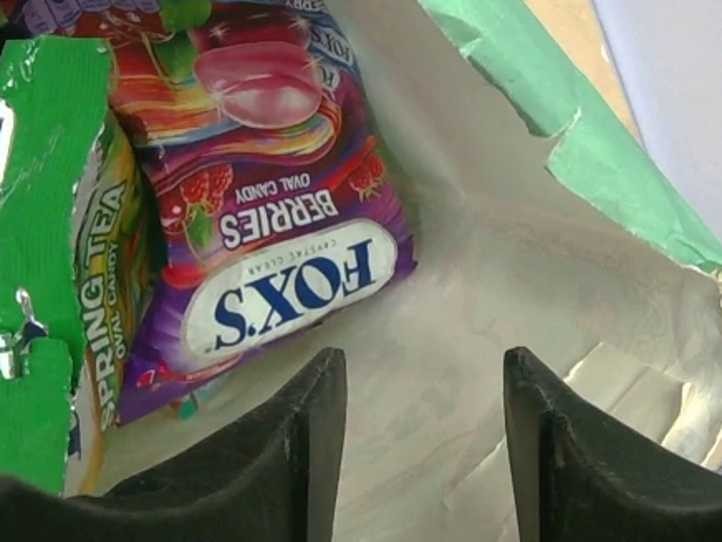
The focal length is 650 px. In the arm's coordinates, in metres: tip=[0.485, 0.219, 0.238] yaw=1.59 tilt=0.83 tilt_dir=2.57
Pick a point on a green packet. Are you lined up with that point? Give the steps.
Green packet: at (45, 246)
Spot straight below the gripper: (286, 281)
Gap right in the image: about -0.072 m
Gap up in the image: about 0.028 m
Image right, in the arm's axes = (cos(yaw), sin(yaw)) = (cos(1.59), sin(1.59)) = (-0.019, 1.000)
Image up, in the arm's axes = (-sin(yaw), cos(yaw)) = (-1.000, -0.019)
Move = gap right * image right + gap up * image up = -0.072 * (-0.019, 1.000) + 0.028 * (-1.000, -0.019) = (-0.027, -0.073) m
Goal = tip + move = (0.485, 0.219) + (-0.027, -0.073) = (0.458, 0.146) m
Distance to move = sqrt((-0.027)^2 + (-0.073)^2) = 0.078 m
Lined up (within 0.02 m)? 0.078 >= 0.02, so no
